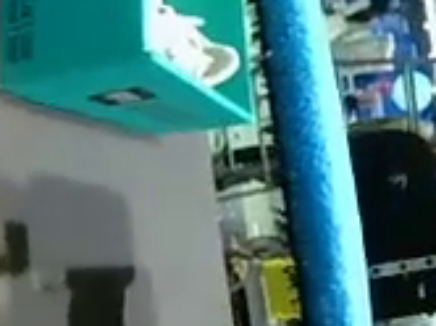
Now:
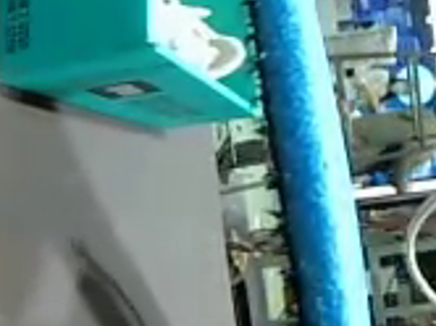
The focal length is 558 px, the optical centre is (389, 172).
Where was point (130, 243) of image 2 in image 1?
[129, 249]
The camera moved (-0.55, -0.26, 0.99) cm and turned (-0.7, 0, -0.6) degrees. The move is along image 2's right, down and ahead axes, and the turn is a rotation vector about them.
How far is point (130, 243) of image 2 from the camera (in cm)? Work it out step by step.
Same point in image 1: (129, 249)
Lens distortion: too large to triangulate
Depth ≈ 55.9 cm
